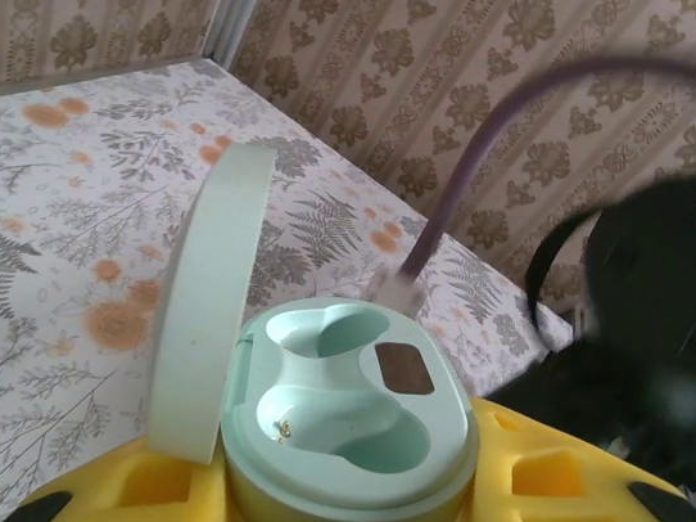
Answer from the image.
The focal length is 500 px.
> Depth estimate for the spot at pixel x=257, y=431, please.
Around 7.0 centimeters.
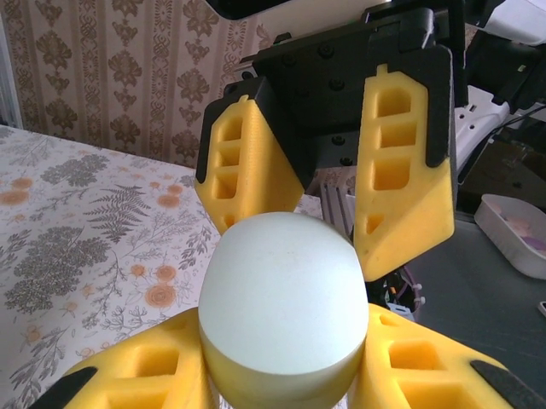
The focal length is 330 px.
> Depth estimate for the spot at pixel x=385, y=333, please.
Around 7.1 centimeters.
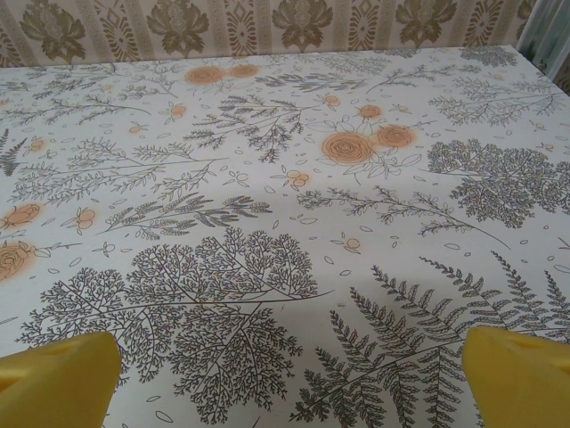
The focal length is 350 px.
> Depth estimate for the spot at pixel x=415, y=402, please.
Around 15.2 centimeters.
